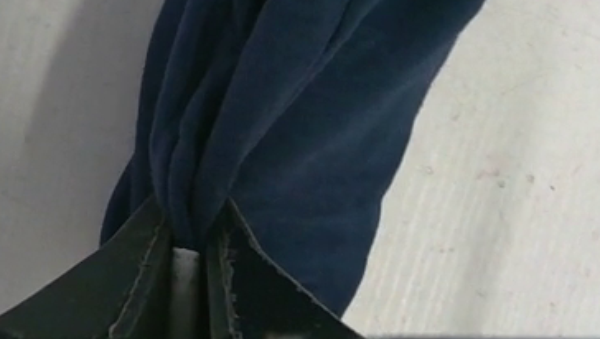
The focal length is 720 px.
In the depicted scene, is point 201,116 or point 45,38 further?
point 45,38

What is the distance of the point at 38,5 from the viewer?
145 millimetres

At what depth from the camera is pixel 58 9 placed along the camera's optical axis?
5.77 inches

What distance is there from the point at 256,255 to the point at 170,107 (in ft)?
0.125

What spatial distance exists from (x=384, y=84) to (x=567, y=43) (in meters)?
0.081

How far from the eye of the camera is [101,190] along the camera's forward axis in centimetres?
15.7

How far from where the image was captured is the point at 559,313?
231 mm

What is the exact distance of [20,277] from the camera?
0.498 feet

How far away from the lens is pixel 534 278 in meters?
0.224

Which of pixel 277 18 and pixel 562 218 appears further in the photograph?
pixel 562 218

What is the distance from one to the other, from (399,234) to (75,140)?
92 mm

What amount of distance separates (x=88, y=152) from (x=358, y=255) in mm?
75

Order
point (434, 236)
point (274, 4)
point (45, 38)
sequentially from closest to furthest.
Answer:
point (274, 4) → point (45, 38) → point (434, 236)

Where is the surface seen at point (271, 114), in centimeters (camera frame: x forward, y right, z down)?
(12.9, -0.5, -1.0)

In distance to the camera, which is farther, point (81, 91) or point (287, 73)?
point (81, 91)

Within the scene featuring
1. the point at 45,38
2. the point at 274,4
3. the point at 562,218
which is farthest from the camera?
the point at 562,218

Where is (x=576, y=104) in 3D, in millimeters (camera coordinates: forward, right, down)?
(221, 81, -20)

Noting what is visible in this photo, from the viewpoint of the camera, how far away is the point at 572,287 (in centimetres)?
23.2

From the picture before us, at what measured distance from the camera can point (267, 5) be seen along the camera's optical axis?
0.126 m

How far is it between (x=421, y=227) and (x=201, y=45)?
0.308ft

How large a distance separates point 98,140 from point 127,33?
0.081 feet

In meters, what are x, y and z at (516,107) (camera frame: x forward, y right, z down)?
(0.210, 0.061, -0.018)

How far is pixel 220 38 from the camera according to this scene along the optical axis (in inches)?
5.21
